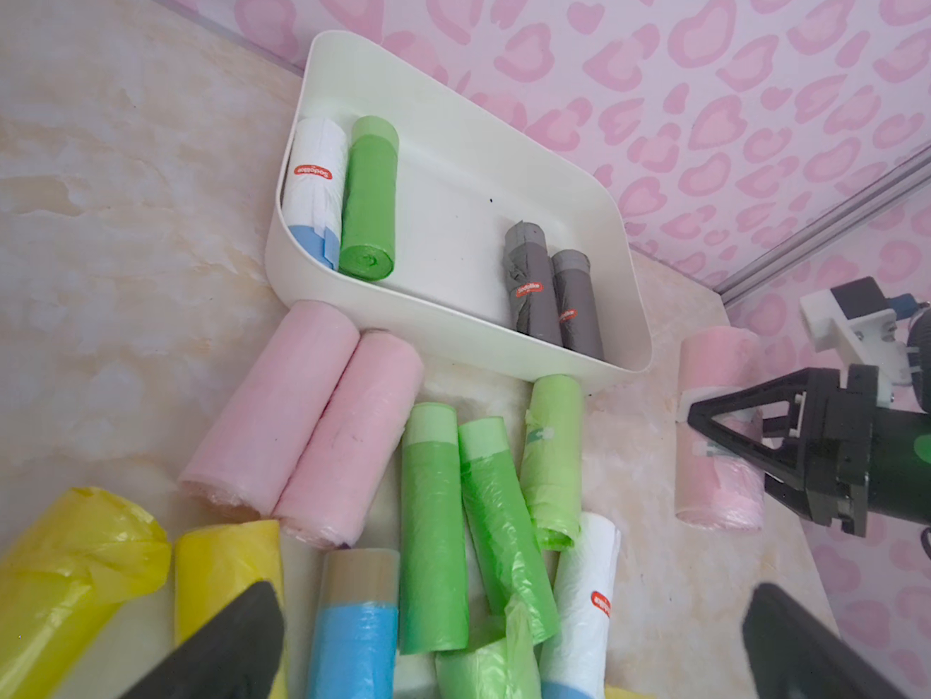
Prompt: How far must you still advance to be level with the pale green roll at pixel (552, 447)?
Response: 245 mm

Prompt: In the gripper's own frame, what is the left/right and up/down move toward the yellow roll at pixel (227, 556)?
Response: 137 mm to the left and 103 mm down

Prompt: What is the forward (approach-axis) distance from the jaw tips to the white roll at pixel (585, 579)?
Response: 174 mm

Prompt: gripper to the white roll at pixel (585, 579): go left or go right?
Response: right

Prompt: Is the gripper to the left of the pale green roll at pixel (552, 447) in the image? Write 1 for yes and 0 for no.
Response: 1

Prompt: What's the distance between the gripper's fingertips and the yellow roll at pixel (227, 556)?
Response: 197 mm

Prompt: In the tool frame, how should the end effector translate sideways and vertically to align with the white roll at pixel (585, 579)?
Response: 54 mm to the right and 218 mm down

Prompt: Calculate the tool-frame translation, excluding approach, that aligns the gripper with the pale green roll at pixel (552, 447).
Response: 33 mm to the right and 161 mm down

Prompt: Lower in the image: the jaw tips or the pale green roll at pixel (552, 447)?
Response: the jaw tips

